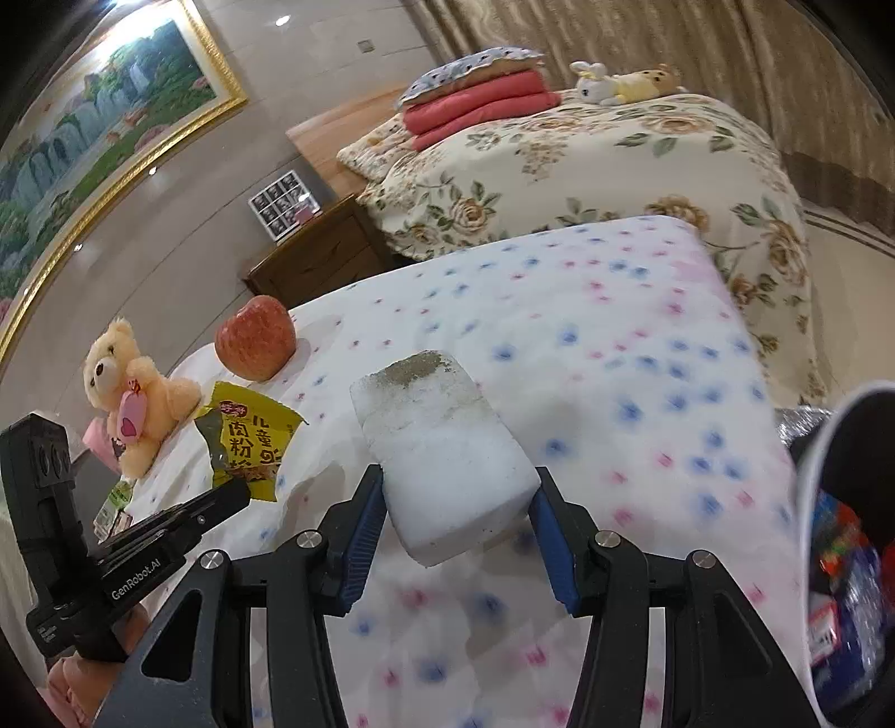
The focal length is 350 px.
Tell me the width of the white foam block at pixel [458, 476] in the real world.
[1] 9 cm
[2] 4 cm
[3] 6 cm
2

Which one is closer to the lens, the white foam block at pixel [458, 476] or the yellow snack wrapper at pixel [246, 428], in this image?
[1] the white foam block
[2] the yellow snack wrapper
1

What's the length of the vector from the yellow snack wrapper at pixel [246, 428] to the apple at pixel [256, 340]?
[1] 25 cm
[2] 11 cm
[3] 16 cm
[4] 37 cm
3

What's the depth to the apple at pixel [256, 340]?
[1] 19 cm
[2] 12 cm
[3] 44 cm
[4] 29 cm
4

